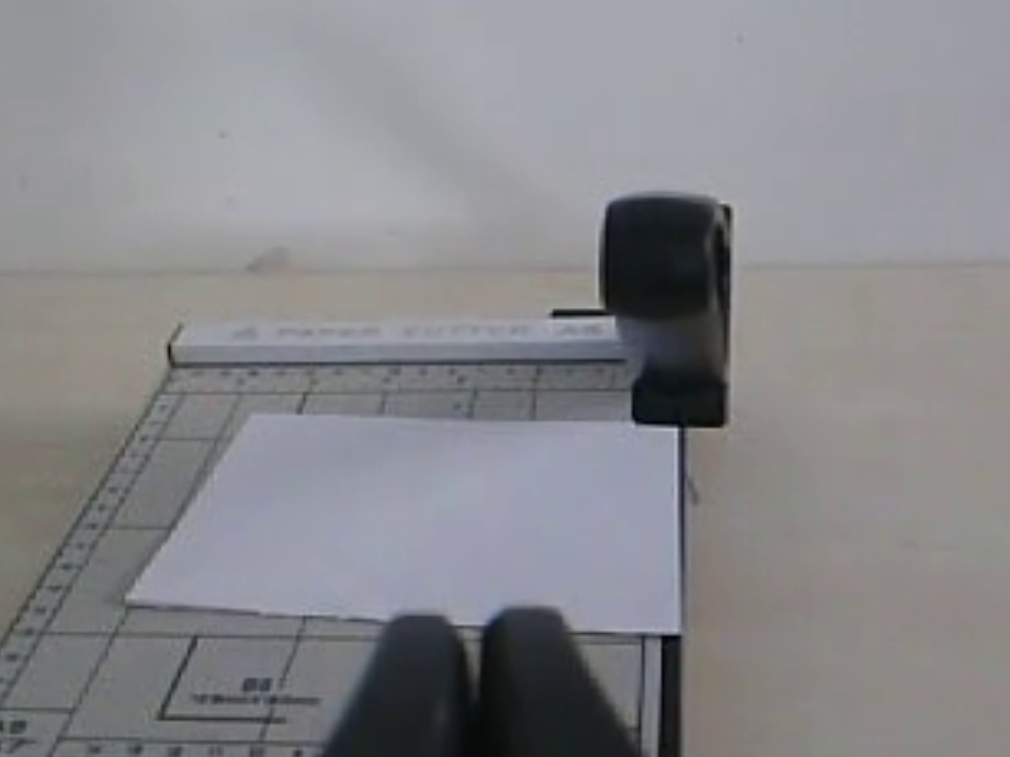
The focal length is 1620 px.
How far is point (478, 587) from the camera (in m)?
0.434
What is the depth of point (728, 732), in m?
0.429
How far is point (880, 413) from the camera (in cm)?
57.1
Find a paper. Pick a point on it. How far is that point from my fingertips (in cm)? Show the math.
Where the fingertips would meet: at (470, 724), depth ≈ 12.0 cm
Paper: at (356, 518), depth ≈ 46.7 cm
Ahead = object depth - fingertip depth = 46.7 - 12.0 = 34.7 cm
Right of the fingertips ≈ -3.4 cm
Down from the fingertips ≈ 3.3 cm
Straight-line distance = √(ahead² + right² + down²) = √(34.7² + (-3.4)² + 3.3²) = 35.0 cm
